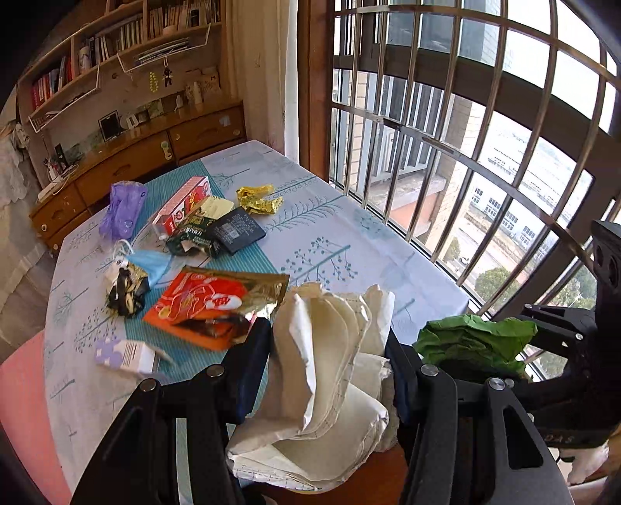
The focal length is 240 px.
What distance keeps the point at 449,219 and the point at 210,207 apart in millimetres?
601

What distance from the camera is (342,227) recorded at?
0.366 meters

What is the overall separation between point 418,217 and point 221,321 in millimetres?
671

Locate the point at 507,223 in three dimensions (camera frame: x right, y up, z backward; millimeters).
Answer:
(458, 108, -449)

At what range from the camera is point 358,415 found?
0.250ft

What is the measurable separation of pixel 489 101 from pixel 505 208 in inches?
10.16

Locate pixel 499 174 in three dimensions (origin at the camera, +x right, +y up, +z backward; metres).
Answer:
(0.416, 0.216, -0.409)

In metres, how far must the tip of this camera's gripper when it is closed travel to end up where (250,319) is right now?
0.117

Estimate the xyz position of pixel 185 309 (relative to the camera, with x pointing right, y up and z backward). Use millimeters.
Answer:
(-148, -45, -227)

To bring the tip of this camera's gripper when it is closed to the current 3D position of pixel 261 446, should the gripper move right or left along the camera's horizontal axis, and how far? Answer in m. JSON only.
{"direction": "left", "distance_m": 0.019}

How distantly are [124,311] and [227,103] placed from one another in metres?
1.018

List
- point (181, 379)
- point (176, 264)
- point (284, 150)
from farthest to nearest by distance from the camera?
point (284, 150) > point (176, 264) > point (181, 379)

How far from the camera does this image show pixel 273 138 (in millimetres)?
741

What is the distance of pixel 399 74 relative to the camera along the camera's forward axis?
1.598ft

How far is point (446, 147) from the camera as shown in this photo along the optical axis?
494 mm

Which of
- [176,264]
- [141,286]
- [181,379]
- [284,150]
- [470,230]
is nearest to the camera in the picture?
[181,379]

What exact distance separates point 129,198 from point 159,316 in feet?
1.060

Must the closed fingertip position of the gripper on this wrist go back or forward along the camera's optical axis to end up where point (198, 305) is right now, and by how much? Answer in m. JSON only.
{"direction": "forward", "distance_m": 0.098}

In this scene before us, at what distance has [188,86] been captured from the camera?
88.6 centimetres

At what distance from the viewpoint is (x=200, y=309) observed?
0.732 ft

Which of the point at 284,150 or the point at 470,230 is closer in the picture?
the point at 470,230

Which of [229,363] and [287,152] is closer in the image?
[229,363]

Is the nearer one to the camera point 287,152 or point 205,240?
point 205,240

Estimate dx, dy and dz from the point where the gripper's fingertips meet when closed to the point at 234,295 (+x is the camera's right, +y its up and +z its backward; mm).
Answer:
(-98, 3, -125)

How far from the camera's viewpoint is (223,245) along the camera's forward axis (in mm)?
290

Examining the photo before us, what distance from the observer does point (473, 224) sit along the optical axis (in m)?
0.543

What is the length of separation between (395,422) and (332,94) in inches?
38.25
